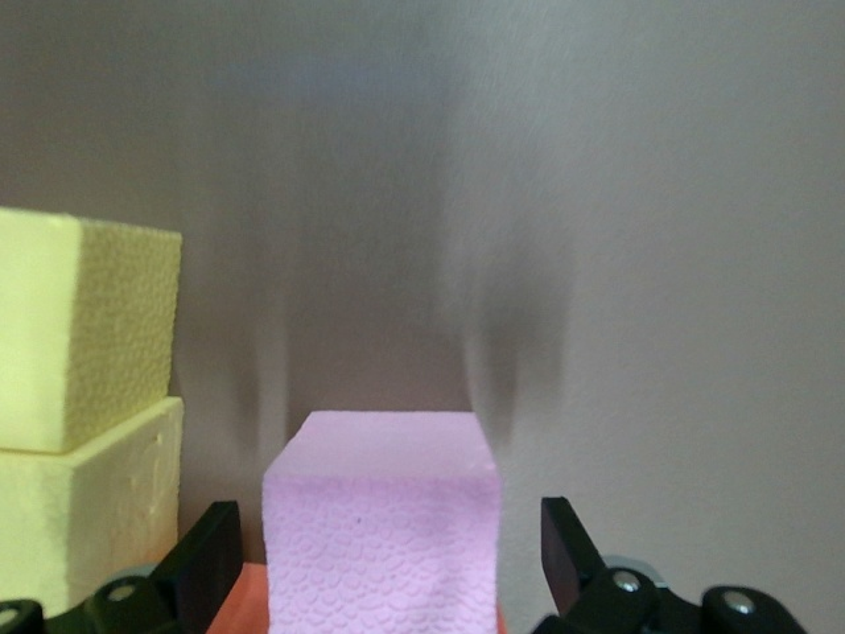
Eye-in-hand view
> What's the fingertip-to-target distance if the target is the pink block, in cm? Number only.
3.6
